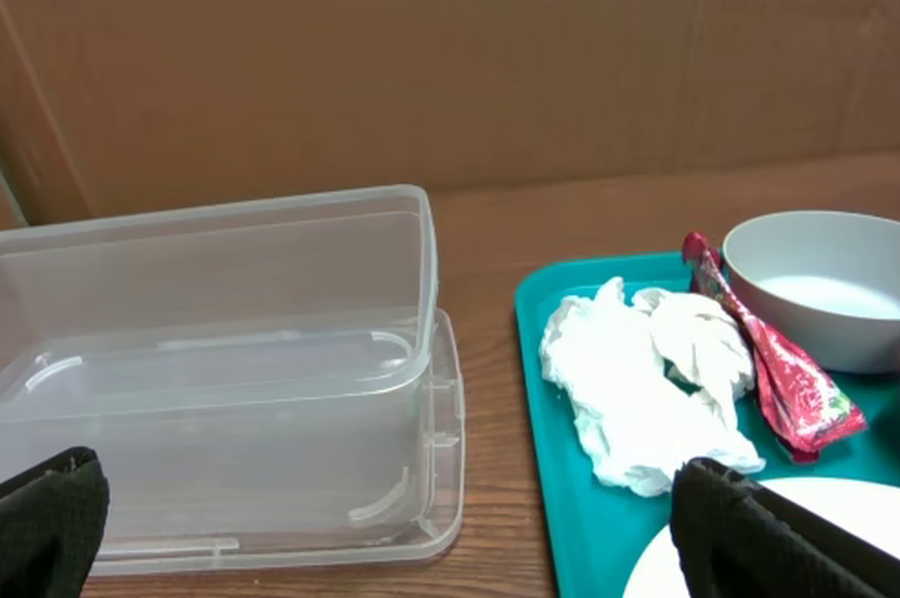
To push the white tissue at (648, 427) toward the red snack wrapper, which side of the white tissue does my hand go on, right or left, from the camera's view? Left
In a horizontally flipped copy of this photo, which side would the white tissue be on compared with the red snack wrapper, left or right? Right
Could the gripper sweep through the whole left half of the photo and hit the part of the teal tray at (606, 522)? No
